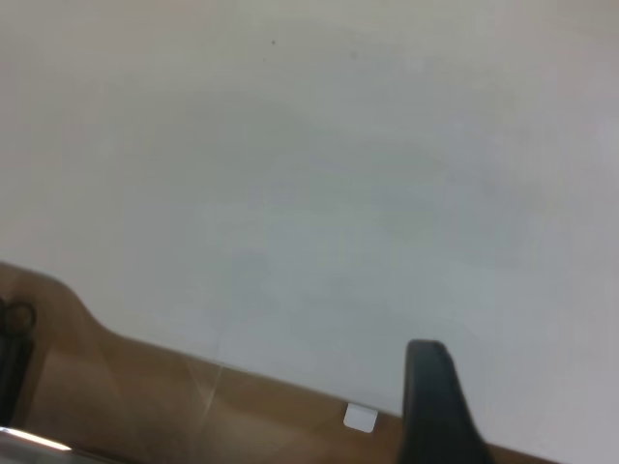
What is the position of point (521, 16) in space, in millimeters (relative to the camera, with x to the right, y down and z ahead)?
(180, -182, 491)

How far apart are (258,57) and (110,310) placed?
22.6 cm

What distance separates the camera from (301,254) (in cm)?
42.4

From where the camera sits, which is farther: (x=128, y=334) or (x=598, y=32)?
(x=598, y=32)

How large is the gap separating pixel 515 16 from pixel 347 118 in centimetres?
17.0

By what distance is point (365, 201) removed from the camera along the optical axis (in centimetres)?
43.9

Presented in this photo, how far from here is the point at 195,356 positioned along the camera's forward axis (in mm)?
401

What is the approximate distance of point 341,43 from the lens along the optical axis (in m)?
0.478

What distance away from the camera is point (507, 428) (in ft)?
1.296

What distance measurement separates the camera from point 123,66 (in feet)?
1.522

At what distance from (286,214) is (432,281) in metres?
0.116

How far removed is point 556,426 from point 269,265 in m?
0.222

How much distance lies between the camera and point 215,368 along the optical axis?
1.311ft

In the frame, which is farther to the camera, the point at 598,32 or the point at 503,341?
the point at 598,32

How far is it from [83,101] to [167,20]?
0.095m

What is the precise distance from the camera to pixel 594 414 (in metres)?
0.400

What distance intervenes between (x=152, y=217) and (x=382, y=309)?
0.179 meters

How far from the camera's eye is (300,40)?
477 millimetres

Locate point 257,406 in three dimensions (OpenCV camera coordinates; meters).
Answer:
(-0.031, 0.113, 0.394)

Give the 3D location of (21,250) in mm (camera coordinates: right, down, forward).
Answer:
(-198, 10, 417)
